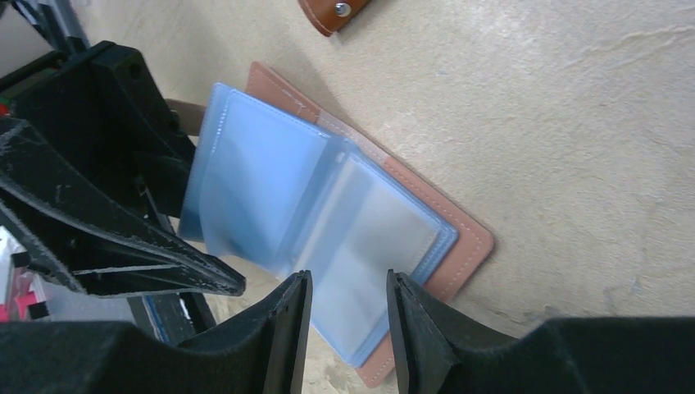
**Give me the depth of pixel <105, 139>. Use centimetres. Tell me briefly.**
The distance between the lens and pixel <105, 139> is 17.9cm.

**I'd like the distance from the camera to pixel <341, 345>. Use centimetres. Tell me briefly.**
The range from the camera to pixel <341, 345> is 18.7cm.

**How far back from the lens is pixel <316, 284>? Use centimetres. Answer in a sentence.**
The distance between the camera and pixel <316, 284> comes out to 19.0cm.

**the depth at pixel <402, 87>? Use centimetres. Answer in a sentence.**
Seen from the camera, pixel <402, 87> lies at a depth of 15.5cm.

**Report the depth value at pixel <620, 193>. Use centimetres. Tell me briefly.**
The camera sees pixel <620, 193> at a depth of 11.3cm.

